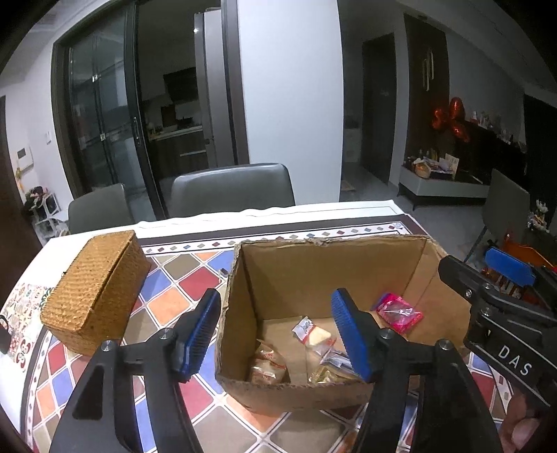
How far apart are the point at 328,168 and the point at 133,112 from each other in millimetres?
1379

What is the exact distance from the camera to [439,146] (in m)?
1.84

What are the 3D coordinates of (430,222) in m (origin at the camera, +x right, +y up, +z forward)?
(1.600, 0.153, 1.790)

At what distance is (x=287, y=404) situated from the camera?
0.14 meters

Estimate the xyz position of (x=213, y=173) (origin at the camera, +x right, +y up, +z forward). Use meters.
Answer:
(-0.187, 0.191, 0.602)

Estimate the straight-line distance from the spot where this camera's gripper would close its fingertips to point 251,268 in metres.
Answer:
0.11

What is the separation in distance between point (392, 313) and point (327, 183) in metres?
1.23

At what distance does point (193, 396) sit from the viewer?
0.21 m

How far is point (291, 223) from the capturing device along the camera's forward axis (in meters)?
0.53

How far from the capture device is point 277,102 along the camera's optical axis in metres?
1.05

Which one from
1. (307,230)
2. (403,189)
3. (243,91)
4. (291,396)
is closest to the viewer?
(291,396)

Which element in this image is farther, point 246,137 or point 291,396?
point 246,137

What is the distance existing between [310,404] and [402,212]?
0.58 meters

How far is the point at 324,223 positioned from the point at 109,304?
496mm

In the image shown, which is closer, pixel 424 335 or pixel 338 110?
pixel 424 335

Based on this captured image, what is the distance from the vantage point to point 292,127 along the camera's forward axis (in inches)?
45.07

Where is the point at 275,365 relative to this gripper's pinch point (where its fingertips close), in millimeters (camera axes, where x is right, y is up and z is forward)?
(-1, -99, 65)

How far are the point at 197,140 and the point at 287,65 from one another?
2354 millimetres

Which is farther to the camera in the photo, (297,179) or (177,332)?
(297,179)

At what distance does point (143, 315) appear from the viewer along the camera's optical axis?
31.4cm

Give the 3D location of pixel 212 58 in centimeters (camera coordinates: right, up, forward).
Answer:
(-40.3, 113.6, 96.2)

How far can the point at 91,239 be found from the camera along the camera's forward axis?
362 mm

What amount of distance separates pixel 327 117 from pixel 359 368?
1331 mm

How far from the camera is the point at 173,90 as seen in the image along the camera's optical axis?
2493mm

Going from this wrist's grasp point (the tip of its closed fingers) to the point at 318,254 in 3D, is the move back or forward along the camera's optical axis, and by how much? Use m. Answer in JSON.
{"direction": "forward", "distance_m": 0.097}

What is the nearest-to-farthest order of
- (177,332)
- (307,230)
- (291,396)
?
1. (177,332)
2. (291,396)
3. (307,230)

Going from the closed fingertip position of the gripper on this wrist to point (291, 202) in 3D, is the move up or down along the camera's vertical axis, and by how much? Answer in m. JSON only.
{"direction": "up", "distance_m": 0.134}
